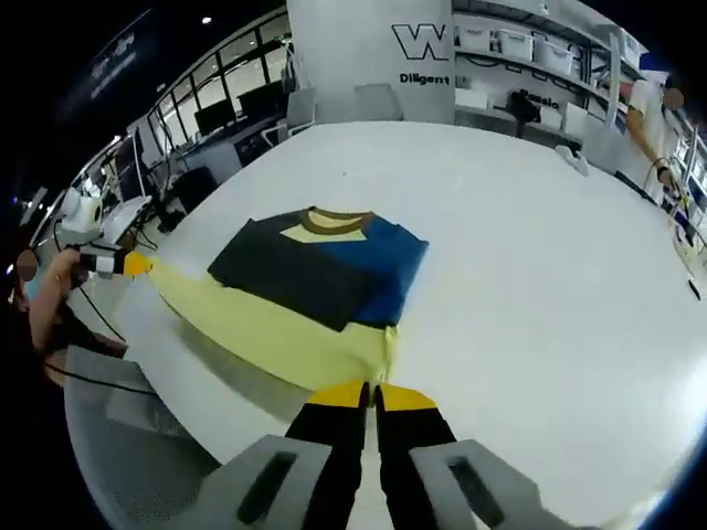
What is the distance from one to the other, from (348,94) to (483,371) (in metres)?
2.708

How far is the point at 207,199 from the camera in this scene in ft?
1.988

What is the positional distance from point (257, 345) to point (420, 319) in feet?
0.633

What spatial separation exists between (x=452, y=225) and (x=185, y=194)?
2.770m

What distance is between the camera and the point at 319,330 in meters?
0.263

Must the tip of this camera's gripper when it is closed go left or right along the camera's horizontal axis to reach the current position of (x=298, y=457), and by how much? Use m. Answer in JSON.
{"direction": "left", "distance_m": 0.031}

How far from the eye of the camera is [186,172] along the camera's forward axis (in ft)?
6.098

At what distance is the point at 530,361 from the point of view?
20.6 cm

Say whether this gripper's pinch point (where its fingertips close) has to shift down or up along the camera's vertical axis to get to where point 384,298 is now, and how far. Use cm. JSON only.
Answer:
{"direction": "up", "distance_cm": 2.9}

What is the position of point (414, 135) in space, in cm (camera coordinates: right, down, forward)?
(17.0, -50.6, 70.7)

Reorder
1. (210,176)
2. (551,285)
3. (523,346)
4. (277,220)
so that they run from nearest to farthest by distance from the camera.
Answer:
(523,346)
(551,285)
(277,220)
(210,176)

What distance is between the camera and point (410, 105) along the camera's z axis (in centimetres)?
197.6

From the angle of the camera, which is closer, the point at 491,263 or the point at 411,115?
the point at 491,263

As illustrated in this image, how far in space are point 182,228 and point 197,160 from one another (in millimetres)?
2115

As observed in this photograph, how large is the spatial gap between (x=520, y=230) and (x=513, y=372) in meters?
0.259

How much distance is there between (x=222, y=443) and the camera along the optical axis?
18.0cm

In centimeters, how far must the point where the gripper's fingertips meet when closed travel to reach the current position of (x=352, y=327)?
14.0

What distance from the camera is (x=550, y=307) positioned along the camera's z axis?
243 mm

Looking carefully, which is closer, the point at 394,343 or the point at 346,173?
the point at 394,343

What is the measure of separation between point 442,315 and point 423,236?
14.1cm

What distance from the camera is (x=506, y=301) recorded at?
26.1 cm

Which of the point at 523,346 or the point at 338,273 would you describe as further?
the point at 338,273

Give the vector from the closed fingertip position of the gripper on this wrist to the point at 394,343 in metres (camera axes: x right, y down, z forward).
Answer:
(0.019, 0.018, 0.119)

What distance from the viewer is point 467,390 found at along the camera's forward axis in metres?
0.203

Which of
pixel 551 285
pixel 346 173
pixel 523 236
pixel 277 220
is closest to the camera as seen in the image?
pixel 551 285

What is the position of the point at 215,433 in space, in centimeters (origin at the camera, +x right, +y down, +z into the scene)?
(-18.0, 18.6, 18.7)

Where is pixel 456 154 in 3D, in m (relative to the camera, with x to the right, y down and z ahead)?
(0.258, -0.354, 0.568)
